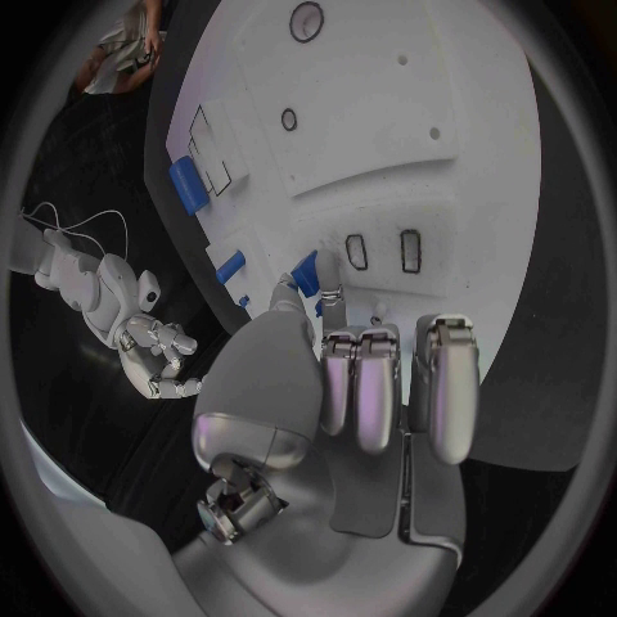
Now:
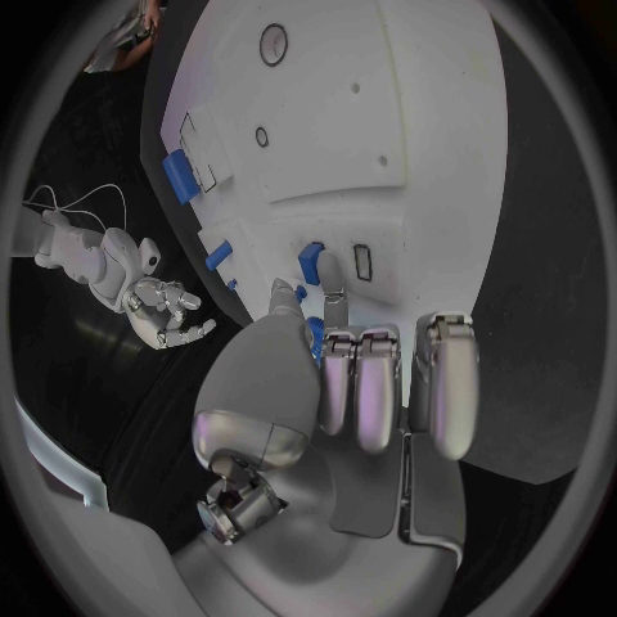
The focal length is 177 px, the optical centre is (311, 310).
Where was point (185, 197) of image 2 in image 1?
[193, 206]
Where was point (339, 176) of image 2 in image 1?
[386, 152]
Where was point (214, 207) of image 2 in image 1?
[224, 217]
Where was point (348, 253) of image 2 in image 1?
[393, 243]
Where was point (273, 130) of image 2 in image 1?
[303, 111]
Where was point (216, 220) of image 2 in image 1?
[227, 231]
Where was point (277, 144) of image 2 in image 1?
[307, 126]
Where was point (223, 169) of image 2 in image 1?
[238, 166]
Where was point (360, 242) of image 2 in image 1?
[408, 227]
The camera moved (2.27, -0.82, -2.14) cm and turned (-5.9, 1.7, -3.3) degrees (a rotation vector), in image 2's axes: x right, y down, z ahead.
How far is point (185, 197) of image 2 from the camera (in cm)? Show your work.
Match in image 1: (193, 206)
Lens distortion: too large to triangulate
Estimated depth ≈ 17.6 cm
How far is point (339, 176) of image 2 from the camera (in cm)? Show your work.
Match in image 1: (386, 152)
Lens distortion: too large to triangulate
Estimated depth ≈ 8.4 cm
